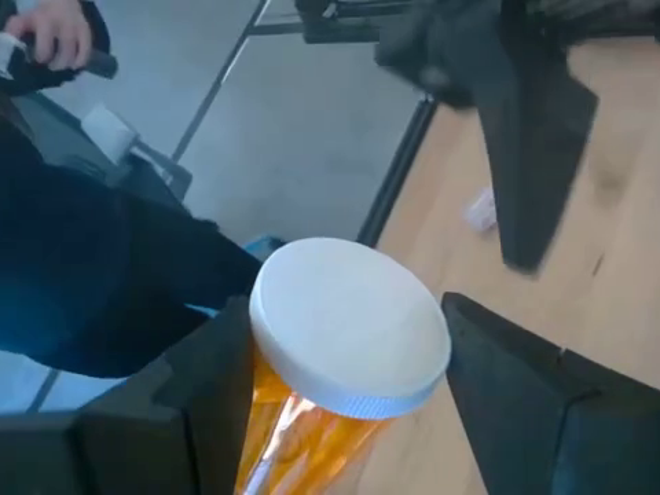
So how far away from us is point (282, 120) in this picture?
198.5 centimeters
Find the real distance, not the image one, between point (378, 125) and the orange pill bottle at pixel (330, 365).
172.5 centimeters
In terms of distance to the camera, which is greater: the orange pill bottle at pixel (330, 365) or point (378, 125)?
point (378, 125)
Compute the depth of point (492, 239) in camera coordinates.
51.2 centimeters
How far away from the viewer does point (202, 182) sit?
205.4 centimeters
